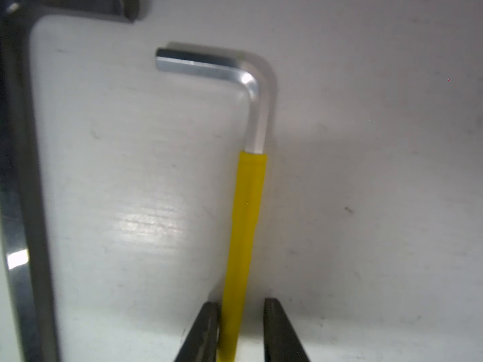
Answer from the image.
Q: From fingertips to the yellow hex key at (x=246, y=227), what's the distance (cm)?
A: The fingertips are 4.4 centimetres from the yellow hex key at (x=246, y=227).
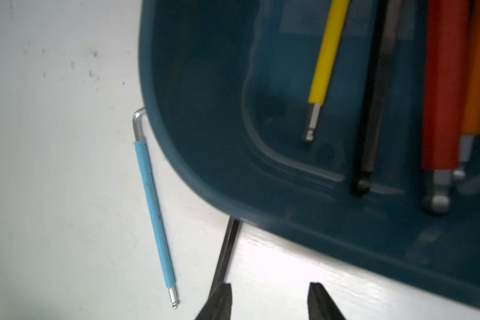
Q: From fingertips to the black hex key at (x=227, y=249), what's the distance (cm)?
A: The fingertips are 5.6 centimetres from the black hex key at (x=227, y=249).
